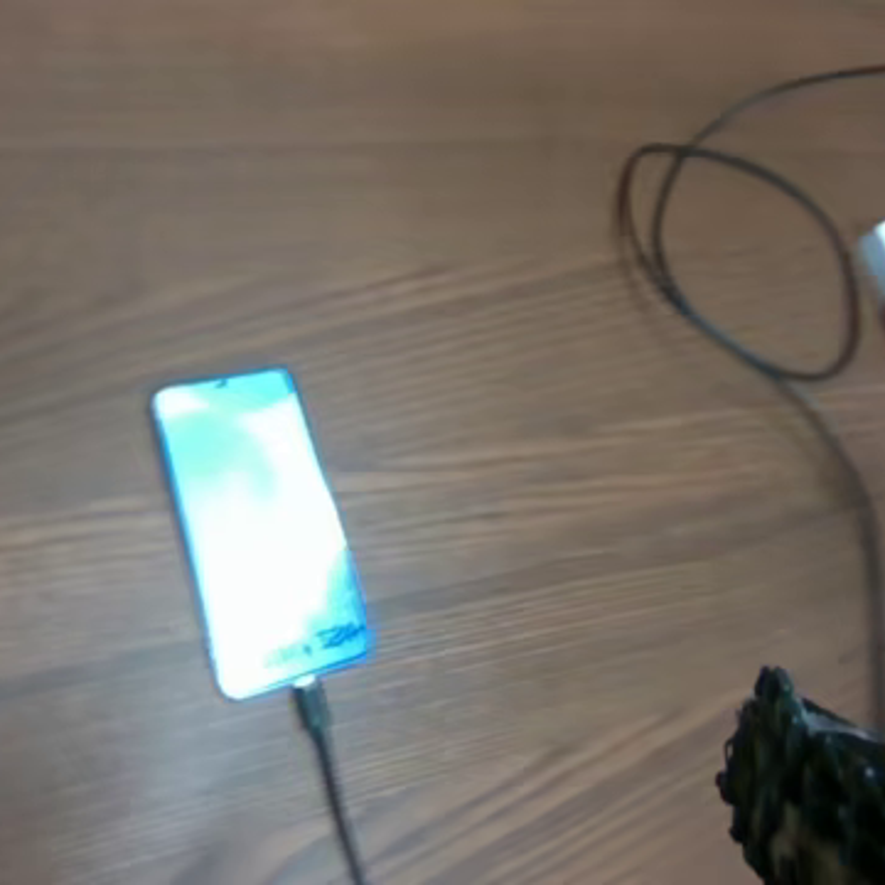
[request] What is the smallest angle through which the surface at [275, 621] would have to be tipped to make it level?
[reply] 3°
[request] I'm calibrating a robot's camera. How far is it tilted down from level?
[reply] 59°
